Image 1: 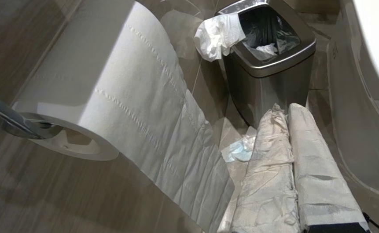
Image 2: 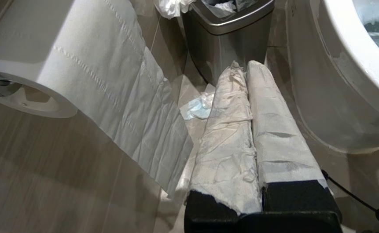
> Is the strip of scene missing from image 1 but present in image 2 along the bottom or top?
bottom
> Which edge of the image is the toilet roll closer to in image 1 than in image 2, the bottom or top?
bottom
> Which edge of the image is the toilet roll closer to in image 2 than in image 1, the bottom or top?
top
